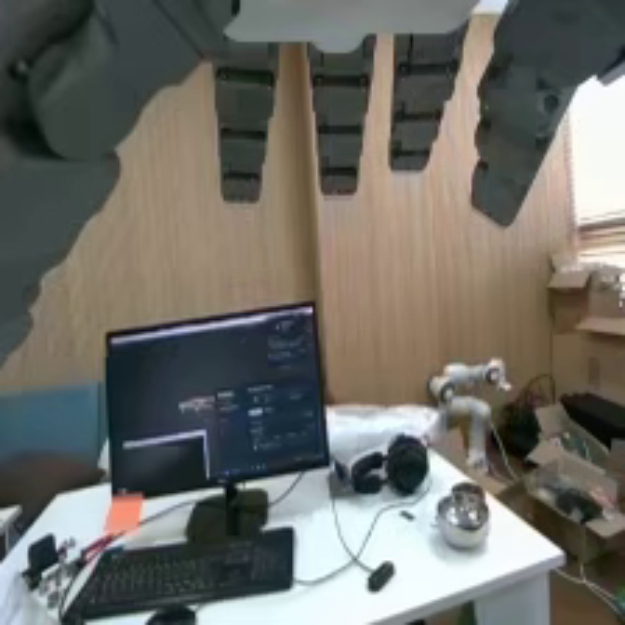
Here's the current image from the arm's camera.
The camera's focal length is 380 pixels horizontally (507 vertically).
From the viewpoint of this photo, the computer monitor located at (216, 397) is 97.1 centimetres away.
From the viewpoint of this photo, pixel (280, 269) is 274.2 centimetres away.
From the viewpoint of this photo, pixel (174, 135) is 256.7 centimetres away.
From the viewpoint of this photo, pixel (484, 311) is 302.1 centimetres away.
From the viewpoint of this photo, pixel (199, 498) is 109.0 centimetres away.
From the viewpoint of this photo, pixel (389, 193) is 274.4 centimetres away.
